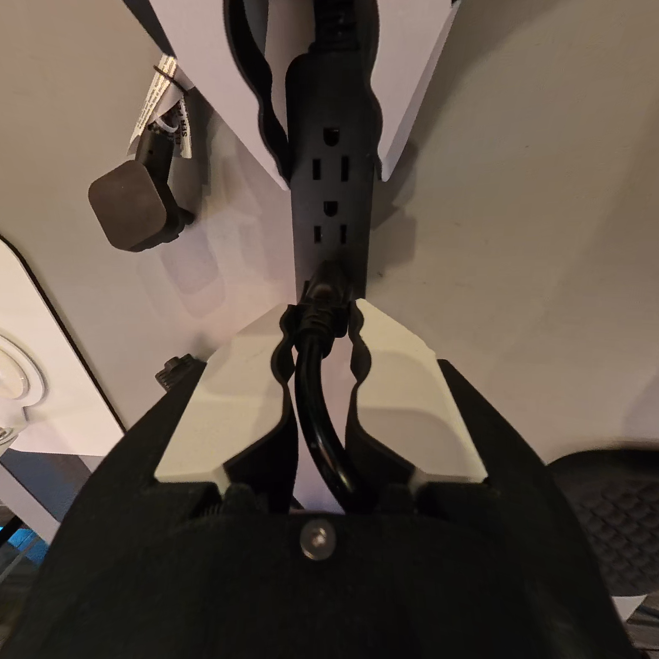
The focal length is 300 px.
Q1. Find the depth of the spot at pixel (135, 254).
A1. 19.0cm

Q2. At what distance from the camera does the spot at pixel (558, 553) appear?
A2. 5.2cm

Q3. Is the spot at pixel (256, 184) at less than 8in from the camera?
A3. yes

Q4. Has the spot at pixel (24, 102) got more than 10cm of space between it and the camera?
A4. yes

